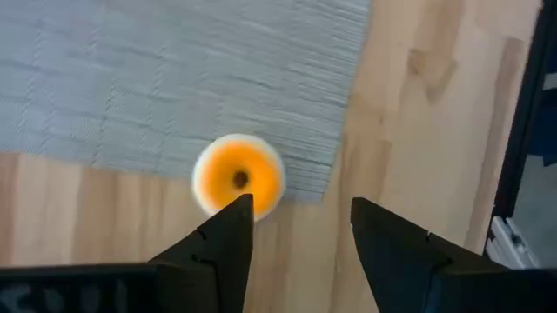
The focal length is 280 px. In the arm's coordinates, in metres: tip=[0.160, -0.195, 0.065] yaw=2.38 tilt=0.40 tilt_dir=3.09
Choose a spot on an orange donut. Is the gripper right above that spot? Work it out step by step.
Orange donut: pixel (238, 176)
Spot straight below the gripper: (265, 183)
Offset right in the picture ≈ -0.015 m
Offset up in the picture ≈ 0.005 m
Picture right, in the arm's axes = (cos(yaw), sin(yaw)) = (cos(2.38), sin(2.38)) = (-0.724, 0.690)
Picture up, in the arm's axes = (-sin(yaw), cos(yaw)) = (-0.690, -0.724)
Move = offset right * picture right + offset up * picture up = -0.015 * (-0.724, 0.690) + 0.005 * (-0.690, -0.724) = (0.007, -0.014) m
New position = tip + move = (0.160, -0.195) + (0.007, -0.014) = (0.167, -0.209) m
Length of the move = sqrt(0.007^2 + (-0.014)^2) = 0.016 m
Lined up (within 0.02 m)? 0.016 < 0.02, so yes
